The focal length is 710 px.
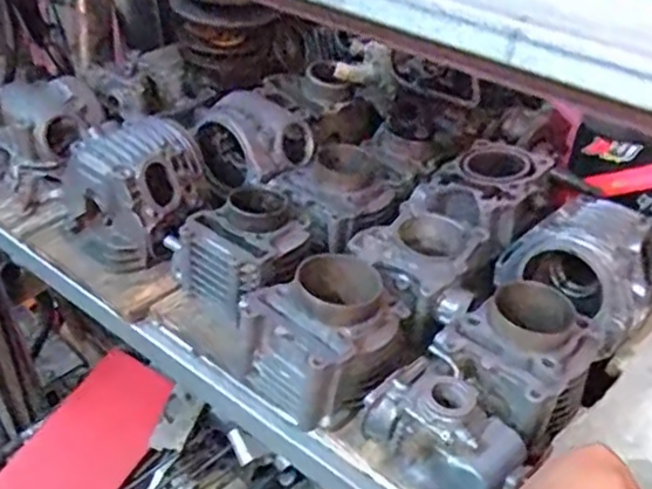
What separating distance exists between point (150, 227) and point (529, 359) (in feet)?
1.19

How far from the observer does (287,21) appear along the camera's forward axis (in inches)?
38.90

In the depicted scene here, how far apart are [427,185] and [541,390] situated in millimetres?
283

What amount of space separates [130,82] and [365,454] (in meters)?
0.51

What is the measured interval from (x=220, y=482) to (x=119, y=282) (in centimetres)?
52.1

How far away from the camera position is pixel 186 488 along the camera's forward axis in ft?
3.56

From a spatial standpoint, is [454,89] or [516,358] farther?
[454,89]

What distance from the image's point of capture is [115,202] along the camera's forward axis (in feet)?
2.27

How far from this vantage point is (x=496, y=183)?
718 millimetres

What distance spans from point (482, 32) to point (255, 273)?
37.7 centimetres

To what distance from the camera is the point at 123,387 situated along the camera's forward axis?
1173 millimetres

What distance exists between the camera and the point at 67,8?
1112 mm

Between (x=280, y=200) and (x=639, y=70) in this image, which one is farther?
(x=280, y=200)

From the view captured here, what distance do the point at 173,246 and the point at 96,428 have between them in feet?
2.12

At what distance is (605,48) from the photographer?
10.22 inches

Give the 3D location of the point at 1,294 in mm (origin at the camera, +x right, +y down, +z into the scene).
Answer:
(-514, 79, 1116)

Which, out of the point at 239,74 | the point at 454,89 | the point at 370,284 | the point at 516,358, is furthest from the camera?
the point at 239,74

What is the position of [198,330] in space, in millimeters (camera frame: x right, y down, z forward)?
(-118, 80, 651)

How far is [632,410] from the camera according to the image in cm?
60.3

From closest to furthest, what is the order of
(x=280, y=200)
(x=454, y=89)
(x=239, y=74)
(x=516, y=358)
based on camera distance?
(x=516, y=358), (x=280, y=200), (x=454, y=89), (x=239, y=74)

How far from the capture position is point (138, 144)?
2.269 feet

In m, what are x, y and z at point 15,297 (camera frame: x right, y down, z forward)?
(-0.497, 0.085, 1.127)

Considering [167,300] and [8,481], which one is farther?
[8,481]
